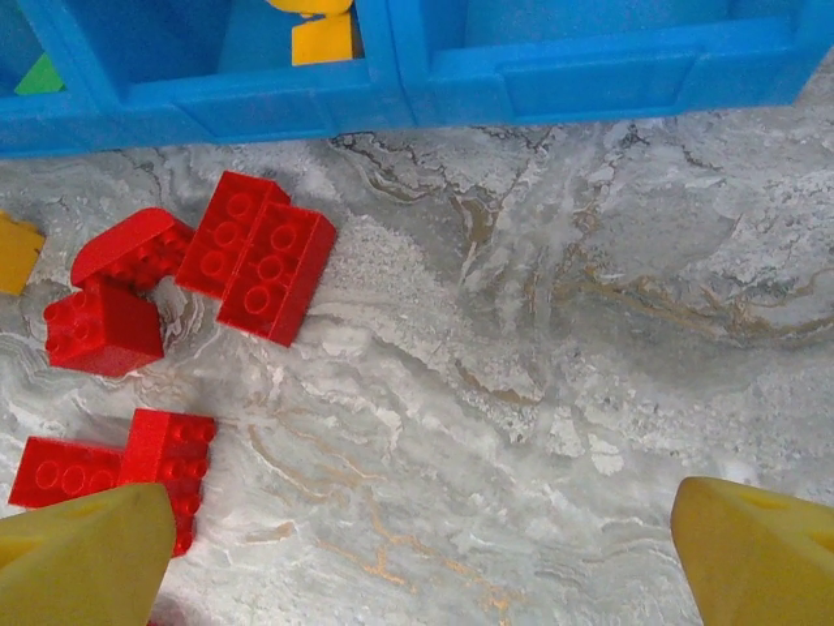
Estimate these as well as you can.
(1) If a robot sorting these two by position mixed up its rule and ordered them right-to-left instead of left-to-right, which comes first, the small green plastic brick at x=42, y=78 or the red lego at x=239, y=198?
Solution: the red lego
(2) In pixel coordinates with the origin at the top-left and y increasing downward, which has the smaller y value: the small green plastic brick at x=42, y=78 or the red lego at x=239, y=198?
Solution: the small green plastic brick
(3) Moving the small green plastic brick at x=42, y=78 which way, right or left, would make it more off-centre in the picture?
Solution: left
